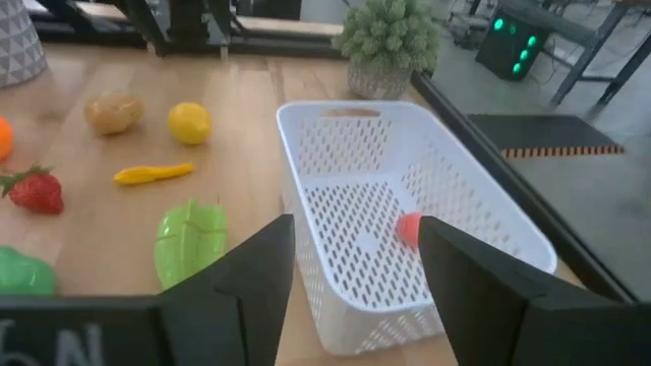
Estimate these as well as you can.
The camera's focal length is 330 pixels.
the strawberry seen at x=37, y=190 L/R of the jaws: Left
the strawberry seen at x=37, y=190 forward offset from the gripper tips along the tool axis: 13.9 cm
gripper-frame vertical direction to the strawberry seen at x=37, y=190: Down
